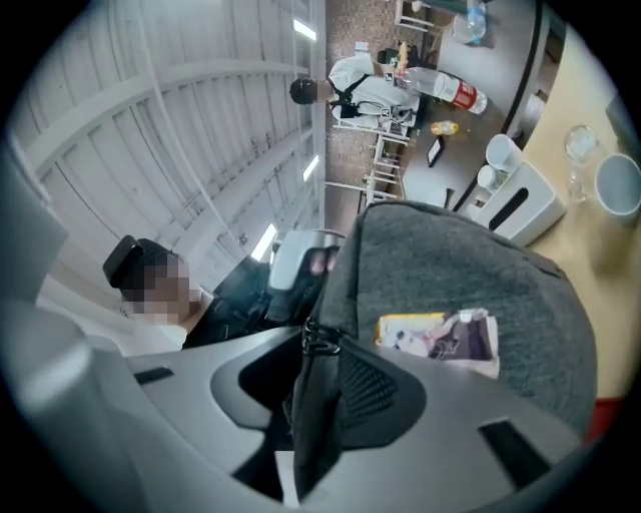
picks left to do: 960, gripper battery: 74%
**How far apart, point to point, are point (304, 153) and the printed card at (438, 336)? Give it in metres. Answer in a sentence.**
The 3D distance between point (304, 153) and the printed card at (438, 336) comes to 4.31 metres.

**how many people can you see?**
there are two people in view.

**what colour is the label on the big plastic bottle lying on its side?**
the label on that bottle is red.

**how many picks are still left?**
there are 960 picks left to do.

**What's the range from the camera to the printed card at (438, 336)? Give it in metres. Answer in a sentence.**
The camera is separated from the printed card at (438, 336) by 0.06 metres.

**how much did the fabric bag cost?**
i can't tell what the bag cost from a photo.

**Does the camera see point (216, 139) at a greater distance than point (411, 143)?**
nope

